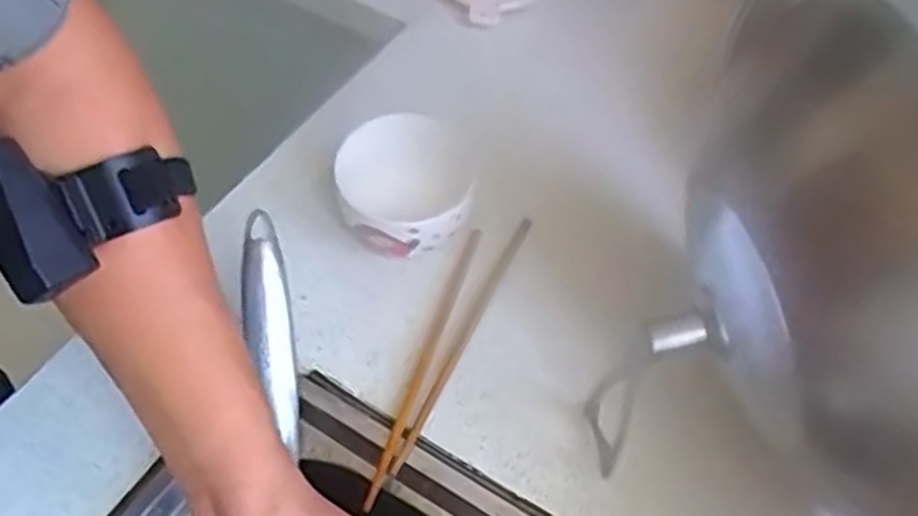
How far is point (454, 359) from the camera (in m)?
0.588
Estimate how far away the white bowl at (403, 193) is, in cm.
62.9
